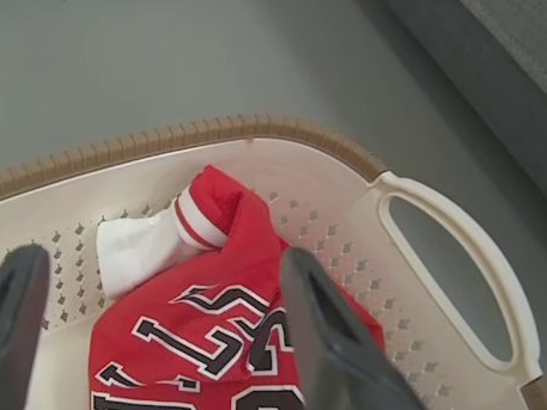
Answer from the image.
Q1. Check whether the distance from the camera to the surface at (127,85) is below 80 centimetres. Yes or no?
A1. Yes.

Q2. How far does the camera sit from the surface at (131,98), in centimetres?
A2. Maybe 49.2 centimetres.

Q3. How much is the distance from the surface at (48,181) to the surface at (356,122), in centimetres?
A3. 35.7 centimetres or so.

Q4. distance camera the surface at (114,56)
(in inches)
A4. The depth is 20.1 inches.

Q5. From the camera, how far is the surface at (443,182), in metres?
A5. Looks like 0.554 metres.

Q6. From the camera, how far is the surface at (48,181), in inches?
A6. 10.1 inches, roughly.

